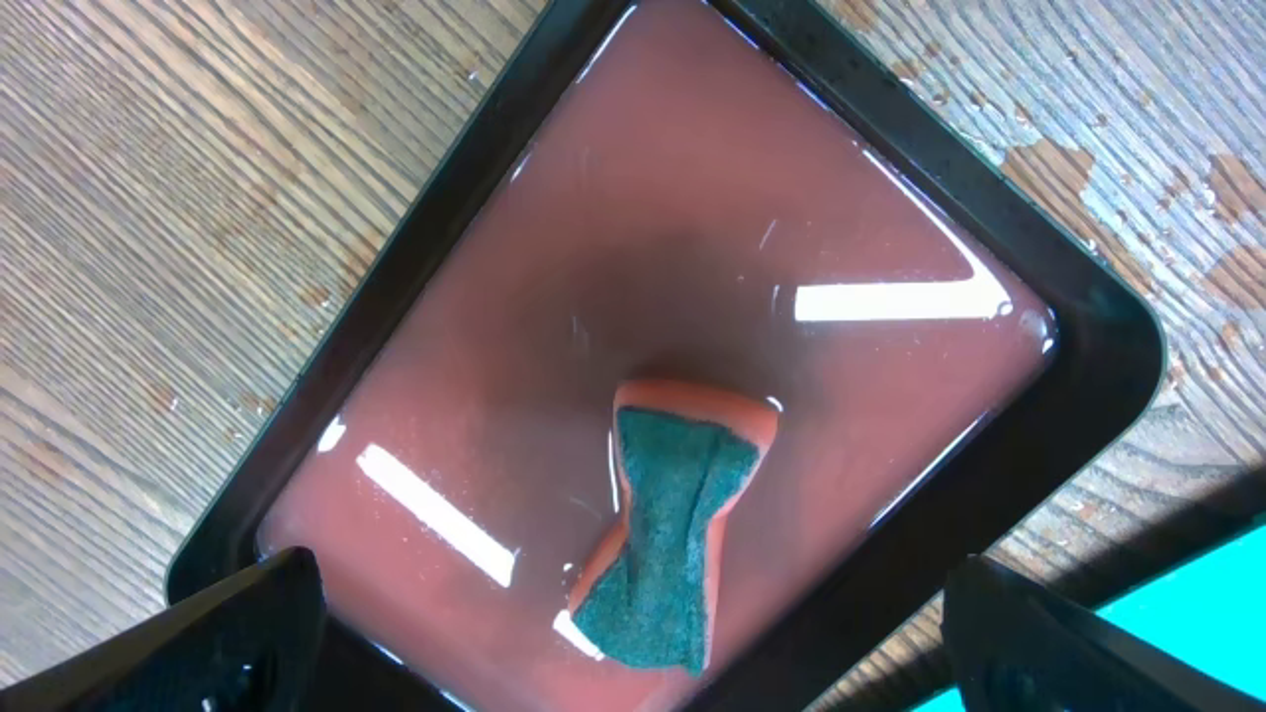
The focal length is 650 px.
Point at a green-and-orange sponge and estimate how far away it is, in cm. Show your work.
Location: (669, 534)
Edges: (629, 667), (703, 386)
Size in the image = sqrt((703 - 629)^2 + (667 - 386)^2) = 291 px
Real size: about 9.8 cm
Depth = focal length * real size / size in the image = 650 * 9.8 / 291 = 21.9 cm
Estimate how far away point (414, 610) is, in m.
0.25
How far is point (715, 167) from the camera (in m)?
0.20
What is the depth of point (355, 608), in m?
0.25
